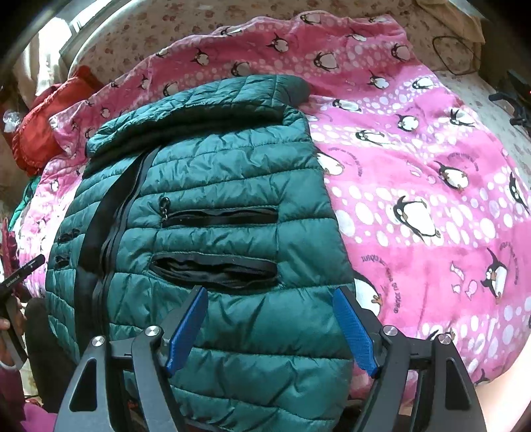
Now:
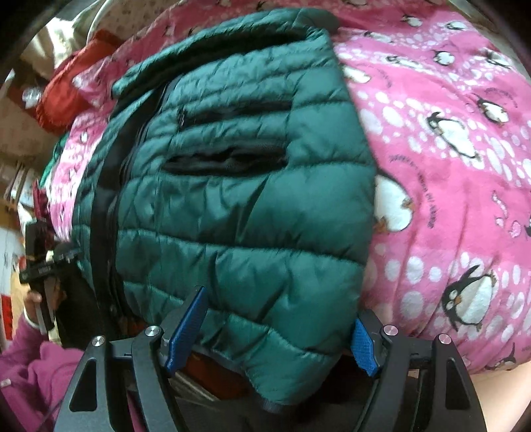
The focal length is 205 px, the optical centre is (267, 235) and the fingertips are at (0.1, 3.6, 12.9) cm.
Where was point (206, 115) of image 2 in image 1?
[192, 215]
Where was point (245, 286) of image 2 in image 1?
[254, 382]
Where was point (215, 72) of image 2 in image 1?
[194, 154]
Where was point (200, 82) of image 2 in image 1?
[180, 165]
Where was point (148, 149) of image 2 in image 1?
[133, 241]
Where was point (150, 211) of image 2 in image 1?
[144, 311]
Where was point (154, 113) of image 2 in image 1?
[132, 191]
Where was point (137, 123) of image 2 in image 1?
[116, 200]
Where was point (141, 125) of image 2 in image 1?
[121, 204]
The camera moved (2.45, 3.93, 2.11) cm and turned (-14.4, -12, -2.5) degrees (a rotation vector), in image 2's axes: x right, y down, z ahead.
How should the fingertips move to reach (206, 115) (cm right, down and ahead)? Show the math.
Same point in image 1: (192, 215)
Lens distortion: too large to triangulate
Estimated depth ≈ 14.8 cm
Right of the camera ≈ -5.1 cm
Down from the camera ≈ -10.2 cm
Offset = (right, down, depth) - fingertips = (-5.1, -10.2, 14.8) - (0.1, 3.6, 12.9) = (-5.2, -13.8, 1.9) cm
Is that point where the fingertips would close? no
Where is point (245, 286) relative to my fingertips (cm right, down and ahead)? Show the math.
Same point in image 1: (254, 382)
Lens distortion: too large to triangulate
Estimated depth ≈ 10.8 cm
Right of the camera = (x - centre x) · depth / focal length = (245 - 267) · 10.8 / 205 = -1.2 cm
Down from the camera = (y - centre y) · depth / focal length = (286 - 235) · 10.8 / 205 = 2.7 cm
Offset = (right, down, depth) - fingertips = (-1.2, 2.7, 10.8) - (0.1, 3.6, 12.9) = (-1.3, -0.9, -2.1) cm
Is that point where the fingertips would close? maybe
